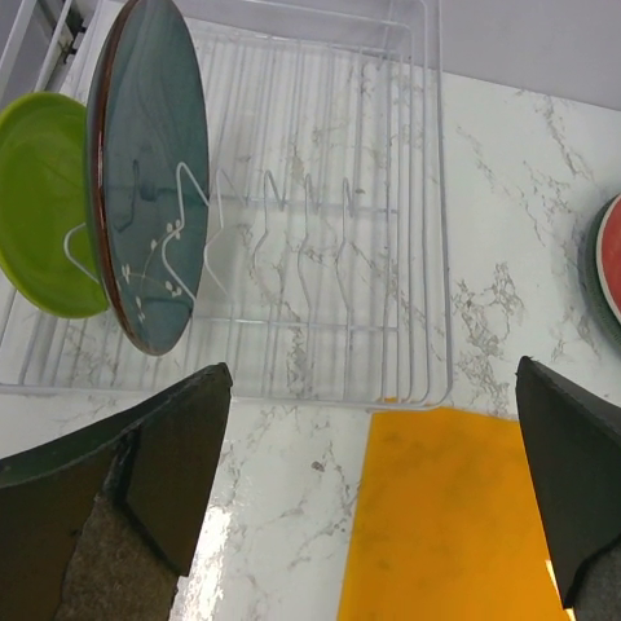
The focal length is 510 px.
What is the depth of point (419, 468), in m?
0.396
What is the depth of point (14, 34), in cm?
42.1
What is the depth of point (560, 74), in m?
0.534
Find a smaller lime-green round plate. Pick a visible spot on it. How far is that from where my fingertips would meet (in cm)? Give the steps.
Where the fingertips would meet: at (372, 375), depth ≈ 14.9 cm
Smaller lime-green round plate: at (31, 174), depth ≈ 31.7 cm
Forward = object depth - fingertip depth = 31.7 - 14.9 = 16.8 cm
Right of the fingertips ≈ -21.7 cm
Down from the fingertips ≈ -10.6 cm
Distance = √(forward² + right² + down²) = √(16.8² + (-21.7)² + (-10.6)²) = 29.4 cm
